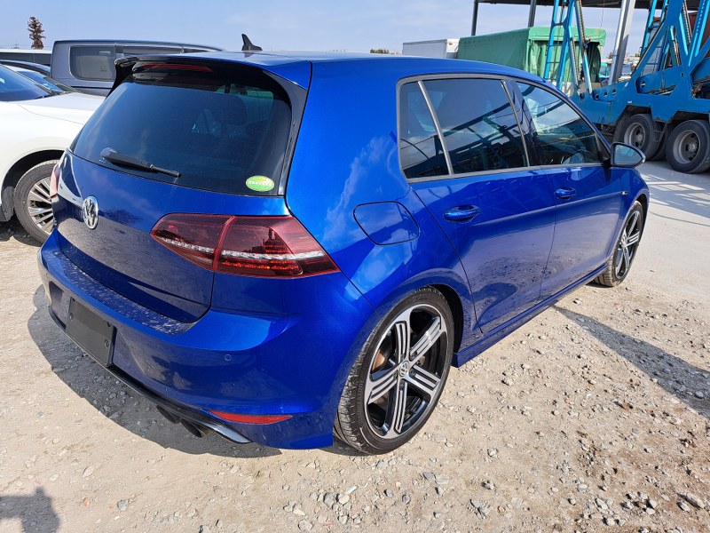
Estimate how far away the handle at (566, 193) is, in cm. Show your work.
Endpoints: (554, 193), (575, 193)
Real size ≈ 11.1 cm
Apparent size = 575 − 554 = 21 px
Focal length ≈ 490 px
Depth = focal length × real size / apparent size = 490 × 11.1 / 21 = 259.0 cm
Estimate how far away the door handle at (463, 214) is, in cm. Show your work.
Endpoints: (443, 215), (478, 212)
Real size ≈ 13.7 cm
Apparent size = √((478 − 443)² + (215 − 212)²) = 35 px
Depth = focal length × real size / apparent size = 490 × 13.7 / 35 = 191.8 cm
